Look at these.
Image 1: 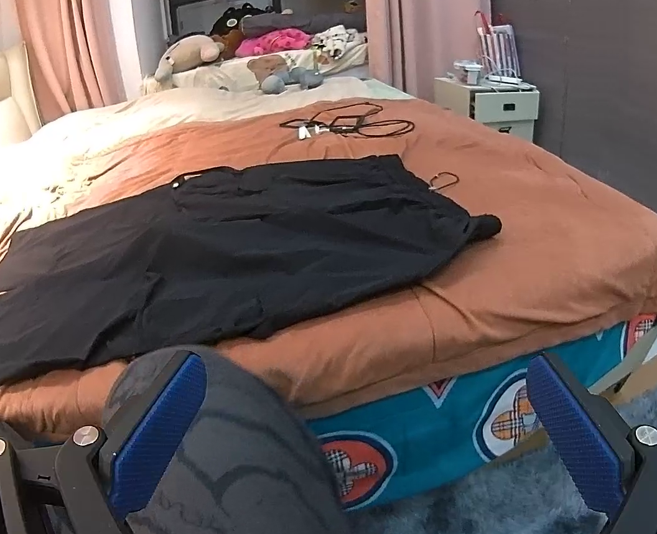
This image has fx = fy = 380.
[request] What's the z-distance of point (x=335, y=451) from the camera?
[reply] Approx. 37.9cm
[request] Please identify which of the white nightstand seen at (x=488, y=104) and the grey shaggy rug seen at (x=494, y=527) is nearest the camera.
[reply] The grey shaggy rug
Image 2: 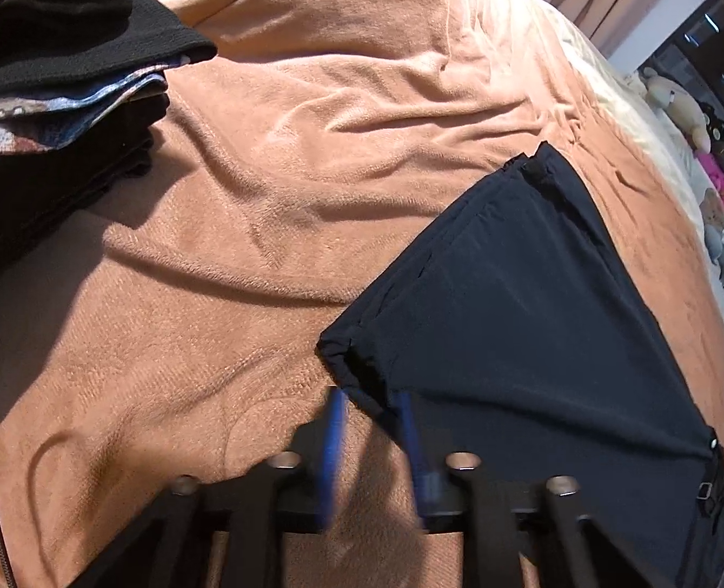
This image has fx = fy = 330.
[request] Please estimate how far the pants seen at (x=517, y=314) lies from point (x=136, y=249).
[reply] Approx. 18.5cm
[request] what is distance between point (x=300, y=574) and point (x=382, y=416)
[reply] Approx. 7.2cm
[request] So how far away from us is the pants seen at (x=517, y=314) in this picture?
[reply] Approx. 16.4cm
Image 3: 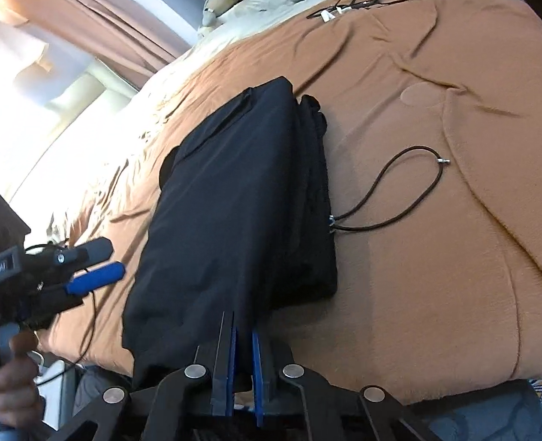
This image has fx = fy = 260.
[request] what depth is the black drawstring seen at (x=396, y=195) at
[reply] Approx. 17.9cm
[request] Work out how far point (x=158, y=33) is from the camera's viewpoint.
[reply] Approx. 120.2cm
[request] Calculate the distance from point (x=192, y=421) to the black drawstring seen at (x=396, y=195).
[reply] Approx. 18.1cm
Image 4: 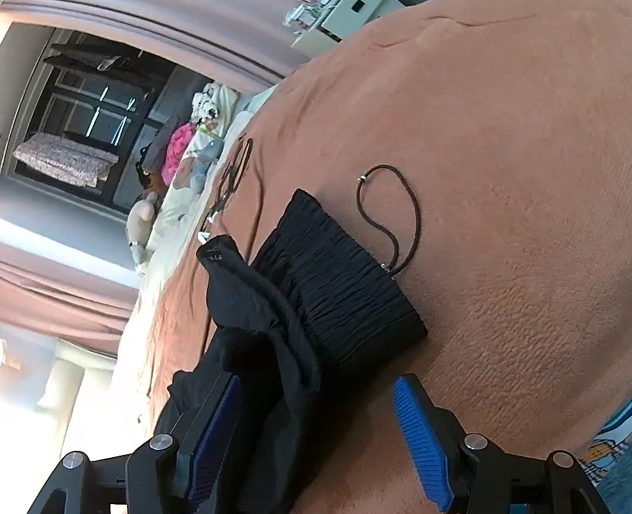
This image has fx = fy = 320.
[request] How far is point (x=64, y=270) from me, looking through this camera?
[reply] Approx. 146.1cm
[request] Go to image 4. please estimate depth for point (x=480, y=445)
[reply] Approx. 6.3cm
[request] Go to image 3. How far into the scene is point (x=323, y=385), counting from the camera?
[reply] Approx. 6.6cm
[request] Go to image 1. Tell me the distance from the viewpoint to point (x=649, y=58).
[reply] Approx. 94.1cm
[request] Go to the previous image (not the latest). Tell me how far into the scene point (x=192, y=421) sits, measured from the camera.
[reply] Approx. 5.5cm
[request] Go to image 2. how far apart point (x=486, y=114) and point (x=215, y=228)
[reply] Approx. 24.4cm
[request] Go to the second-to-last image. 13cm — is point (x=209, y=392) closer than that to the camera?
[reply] Yes
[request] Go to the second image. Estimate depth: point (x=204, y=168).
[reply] Approx. 15.1cm
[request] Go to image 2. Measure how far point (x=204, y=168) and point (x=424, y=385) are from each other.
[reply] Approx. 14.9cm
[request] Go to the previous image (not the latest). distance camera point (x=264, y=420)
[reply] Approx. 5.8cm
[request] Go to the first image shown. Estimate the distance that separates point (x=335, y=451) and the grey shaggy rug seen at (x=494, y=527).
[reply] Approx. 33.0cm
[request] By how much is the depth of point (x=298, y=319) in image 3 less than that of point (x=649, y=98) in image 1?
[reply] 84.9cm
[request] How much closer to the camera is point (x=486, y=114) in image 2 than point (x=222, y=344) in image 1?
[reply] 7.6cm
